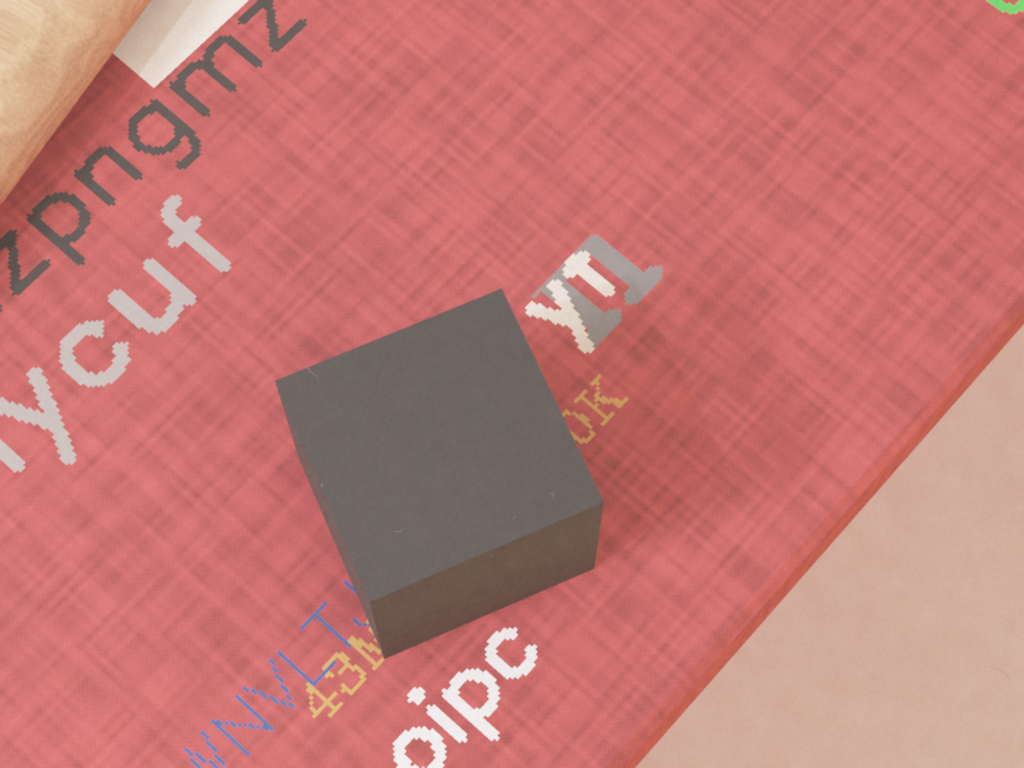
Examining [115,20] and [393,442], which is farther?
[115,20]

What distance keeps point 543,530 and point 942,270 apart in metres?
0.106

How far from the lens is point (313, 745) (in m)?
0.358

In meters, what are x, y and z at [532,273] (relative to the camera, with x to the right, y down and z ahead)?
(0.004, -0.021, 0.389)

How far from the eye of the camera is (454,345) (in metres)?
0.340

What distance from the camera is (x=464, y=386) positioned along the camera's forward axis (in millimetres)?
338

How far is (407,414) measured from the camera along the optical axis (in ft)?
1.102

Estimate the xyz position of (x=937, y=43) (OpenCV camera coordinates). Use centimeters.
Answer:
(8.4, -6.7, 40.6)

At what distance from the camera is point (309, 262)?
15.35 inches

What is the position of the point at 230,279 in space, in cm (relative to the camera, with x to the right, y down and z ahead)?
(-5.3, -2.0, 38.9)

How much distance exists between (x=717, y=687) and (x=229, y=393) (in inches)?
25.77

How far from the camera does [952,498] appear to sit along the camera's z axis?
103.4 cm

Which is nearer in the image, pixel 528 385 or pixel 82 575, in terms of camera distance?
pixel 528 385

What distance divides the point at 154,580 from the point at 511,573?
2.65 inches

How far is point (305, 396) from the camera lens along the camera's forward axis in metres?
0.337

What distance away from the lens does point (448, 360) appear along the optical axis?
339 millimetres

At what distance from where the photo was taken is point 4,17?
37.9 centimetres

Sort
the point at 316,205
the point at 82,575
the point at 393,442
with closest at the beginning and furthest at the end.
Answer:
the point at 393,442
the point at 82,575
the point at 316,205

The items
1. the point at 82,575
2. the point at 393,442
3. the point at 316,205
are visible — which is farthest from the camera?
the point at 316,205

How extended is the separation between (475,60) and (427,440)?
102mm

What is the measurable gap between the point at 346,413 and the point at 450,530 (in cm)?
2.6

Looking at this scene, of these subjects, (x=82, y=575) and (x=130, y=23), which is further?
(x=130, y=23)

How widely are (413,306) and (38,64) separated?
3.23 inches
